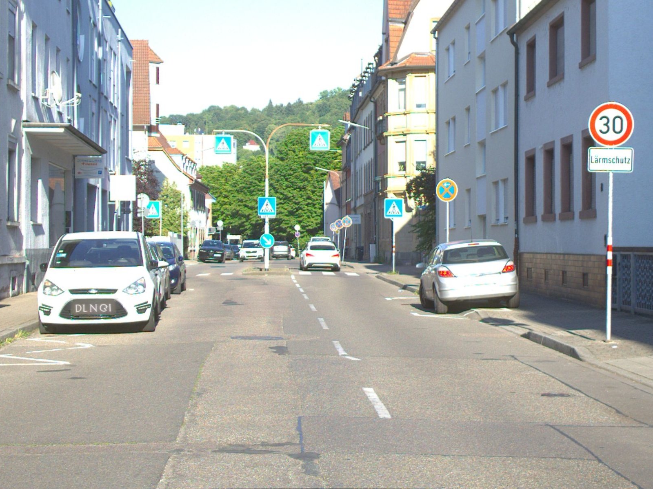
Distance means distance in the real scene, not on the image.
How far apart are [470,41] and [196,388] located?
123ft

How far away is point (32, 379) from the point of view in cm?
1487

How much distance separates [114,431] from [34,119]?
2439 cm

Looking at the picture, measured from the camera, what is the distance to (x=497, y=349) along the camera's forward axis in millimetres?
19476

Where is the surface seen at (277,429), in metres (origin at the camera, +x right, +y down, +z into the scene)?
(-0.37, 1.40, 10.64)

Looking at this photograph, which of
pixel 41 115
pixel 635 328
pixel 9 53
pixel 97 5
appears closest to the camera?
pixel 635 328

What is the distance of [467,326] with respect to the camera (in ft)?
80.2

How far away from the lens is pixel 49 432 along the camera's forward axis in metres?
10.6

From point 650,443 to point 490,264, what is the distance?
1766 cm

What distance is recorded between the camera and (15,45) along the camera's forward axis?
31.4 metres

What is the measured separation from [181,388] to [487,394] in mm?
3021

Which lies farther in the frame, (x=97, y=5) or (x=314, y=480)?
(x=97, y=5)

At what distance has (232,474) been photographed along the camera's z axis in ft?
28.3

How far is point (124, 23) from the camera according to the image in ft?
187

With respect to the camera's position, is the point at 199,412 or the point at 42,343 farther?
the point at 42,343

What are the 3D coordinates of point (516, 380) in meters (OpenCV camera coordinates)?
(2.06, 1.46, 15.17)

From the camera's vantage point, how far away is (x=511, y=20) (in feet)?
134

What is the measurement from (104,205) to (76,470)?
4320 cm

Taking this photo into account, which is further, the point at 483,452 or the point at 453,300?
the point at 453,300

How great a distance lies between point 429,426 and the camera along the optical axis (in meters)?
11.2

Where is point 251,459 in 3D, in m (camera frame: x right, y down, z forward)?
(-0.49, 1.40, 9.15)

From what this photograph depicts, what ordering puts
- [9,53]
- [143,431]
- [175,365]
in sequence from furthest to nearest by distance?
[9,53]
[175,365]
[143,431]

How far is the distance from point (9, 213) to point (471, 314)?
1046 centimetres
